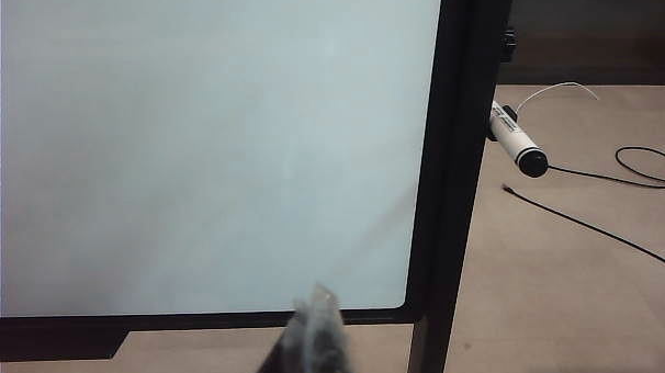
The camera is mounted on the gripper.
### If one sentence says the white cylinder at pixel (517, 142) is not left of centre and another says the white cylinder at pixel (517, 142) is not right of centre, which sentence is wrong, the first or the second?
The second.

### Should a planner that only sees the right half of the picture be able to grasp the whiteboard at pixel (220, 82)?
No.

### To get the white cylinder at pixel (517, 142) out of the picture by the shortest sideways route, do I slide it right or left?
Right.

